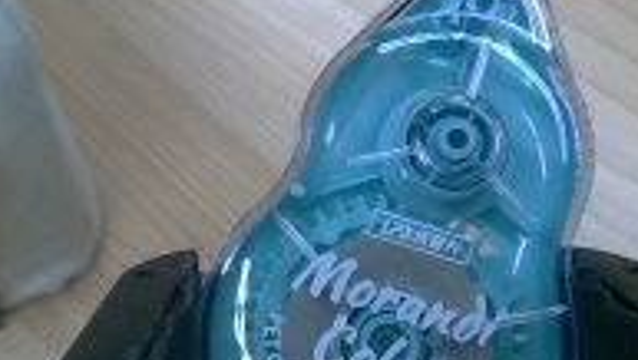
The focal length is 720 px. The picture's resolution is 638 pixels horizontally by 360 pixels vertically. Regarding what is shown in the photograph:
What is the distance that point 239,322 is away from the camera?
90mm

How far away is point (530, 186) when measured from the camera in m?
0.089

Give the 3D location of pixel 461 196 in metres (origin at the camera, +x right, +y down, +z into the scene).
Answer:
(0.017, 0.002, 0.089)

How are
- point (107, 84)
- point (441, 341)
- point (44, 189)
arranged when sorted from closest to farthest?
point (441, 341) < point (44, 189) < point (107, 84)

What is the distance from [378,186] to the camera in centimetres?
9.0

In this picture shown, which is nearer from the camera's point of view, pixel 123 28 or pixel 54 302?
pixel 54 302

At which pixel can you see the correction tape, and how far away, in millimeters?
(391, 249), 88 millimeters

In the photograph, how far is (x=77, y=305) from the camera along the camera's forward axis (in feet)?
0.615

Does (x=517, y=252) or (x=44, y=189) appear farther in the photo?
(x=44, y=189)

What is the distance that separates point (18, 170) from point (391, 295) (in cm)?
8.1

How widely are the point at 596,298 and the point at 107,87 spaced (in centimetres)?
16.2

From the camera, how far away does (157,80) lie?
21.2 cm

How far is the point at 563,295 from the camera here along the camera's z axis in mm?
91

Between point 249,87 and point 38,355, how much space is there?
0.307ft

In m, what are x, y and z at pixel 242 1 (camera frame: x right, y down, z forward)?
(-0.023, -0.053, 0.221)

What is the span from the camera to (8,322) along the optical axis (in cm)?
18.7

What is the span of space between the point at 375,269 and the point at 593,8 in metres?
0.161

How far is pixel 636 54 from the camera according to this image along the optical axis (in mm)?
211
